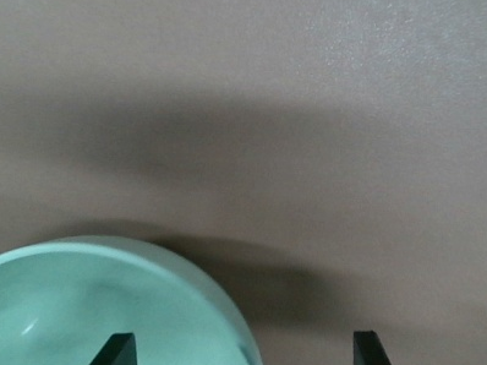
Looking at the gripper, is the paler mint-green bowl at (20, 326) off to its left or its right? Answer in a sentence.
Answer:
With the gripper as reference, the paler mint-green bowl sits to the left.
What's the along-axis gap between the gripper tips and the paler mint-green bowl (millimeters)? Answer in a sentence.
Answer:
Only counting the approach direction, the paler mint-green bowl is forward of the fingertip plane by 39 millimeters.
